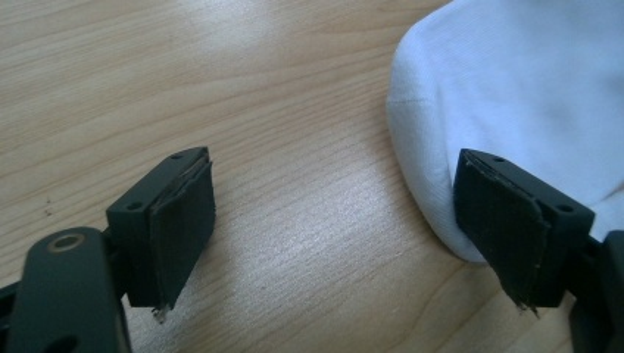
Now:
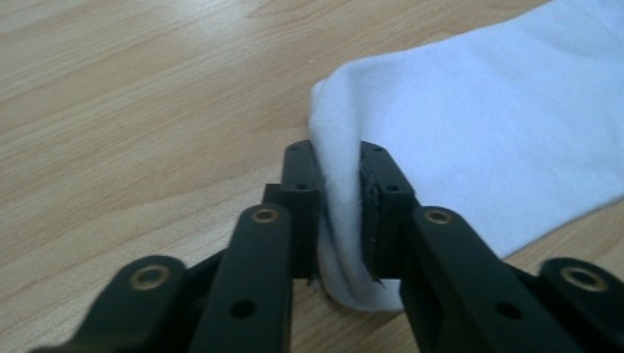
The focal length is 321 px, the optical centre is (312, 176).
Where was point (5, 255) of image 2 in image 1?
[94, 111]
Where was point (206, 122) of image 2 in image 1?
[269, 24]
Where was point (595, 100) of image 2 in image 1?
out of view
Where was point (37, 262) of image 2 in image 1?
[121, 118]
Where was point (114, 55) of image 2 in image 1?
out of view
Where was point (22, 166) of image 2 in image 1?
[109, 48]
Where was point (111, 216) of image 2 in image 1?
[185, 88]
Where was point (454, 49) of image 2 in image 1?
out of view
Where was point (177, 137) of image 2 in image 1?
[243, 33]
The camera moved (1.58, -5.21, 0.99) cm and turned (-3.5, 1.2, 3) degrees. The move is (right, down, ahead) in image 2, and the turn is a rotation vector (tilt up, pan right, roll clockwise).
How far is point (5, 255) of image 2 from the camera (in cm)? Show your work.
Match in image 1: (94, 111)
Lens distortion: small
Corrected for the turn = (94, 111) rotated by (3.5, -1.2, -3) degrees = (77, 101)
Shift in y = 101 - 255 = -154 px
Pixels from centre = 101 - 176 = -75 px
Depth = (focal length · move down - pixels from centre · move ahead) / shift = (321 · (-5.21) - (-75) · 0.99) / (-154) = (-1672.41 - (-74.25)) / (-154) = -1598.16 / (-154) = 10.4 cm
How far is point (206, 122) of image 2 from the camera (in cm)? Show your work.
Match in image 1: (269, 24)
Lens distortion: small
Corrected for the turn = (269, 24) rotated by (3.5, -1.2, -3) degrees = (252, 1)
Shift in y = 1 - 122 = -121 px
Pixels from centre = 1 - 176 = -175 px
Depth = (focal length · move down - pixels from centre · move ahead) / shift = (321 · (-5.21) - (-175) · 0.99) / (-121) = (-1672.41 - (-173.25)) / (-121) = -1499.16 / (-121) = 12.4 cm
